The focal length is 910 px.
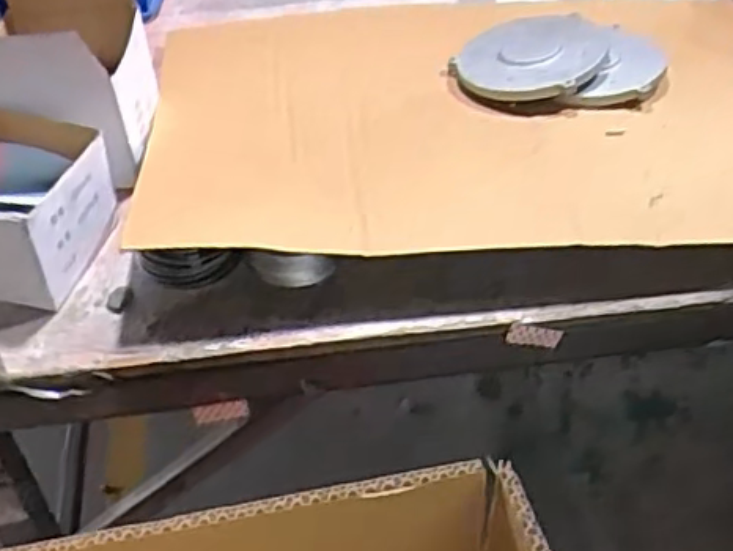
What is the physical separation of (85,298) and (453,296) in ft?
1.051

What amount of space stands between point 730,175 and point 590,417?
83.0 centimetres

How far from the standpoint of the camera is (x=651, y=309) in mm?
788

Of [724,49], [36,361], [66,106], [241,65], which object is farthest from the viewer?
[241,65]

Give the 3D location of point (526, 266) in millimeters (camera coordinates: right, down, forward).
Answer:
(136, -7, 782)

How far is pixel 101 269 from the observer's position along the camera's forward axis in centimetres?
81.3

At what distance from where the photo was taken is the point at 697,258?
784mm

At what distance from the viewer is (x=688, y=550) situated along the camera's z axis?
1.420 metres

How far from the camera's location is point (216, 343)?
73.7 cm

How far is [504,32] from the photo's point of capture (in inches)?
39.73

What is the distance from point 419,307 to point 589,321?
5.63 inches

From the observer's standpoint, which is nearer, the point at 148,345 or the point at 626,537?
the point at 148,345

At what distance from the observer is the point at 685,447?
147.0 cm

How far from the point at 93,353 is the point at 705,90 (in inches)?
26.79

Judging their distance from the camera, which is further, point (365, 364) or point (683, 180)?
point (683, 180)

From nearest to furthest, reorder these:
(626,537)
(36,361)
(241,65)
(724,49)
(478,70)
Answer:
(36,361) → (478,70) → (724,49) → (241,65) → (626,537)

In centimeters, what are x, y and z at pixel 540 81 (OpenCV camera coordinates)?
(17.4, -19.5, 92.8)

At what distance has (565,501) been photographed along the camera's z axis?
1534 mm

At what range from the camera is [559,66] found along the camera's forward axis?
937 mm

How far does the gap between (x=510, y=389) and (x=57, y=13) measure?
1.005m

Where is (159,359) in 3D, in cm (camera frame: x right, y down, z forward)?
(-17.0, 6.9, 73.7)

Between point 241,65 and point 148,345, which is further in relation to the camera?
point 241,65

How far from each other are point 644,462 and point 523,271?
85.0 cm
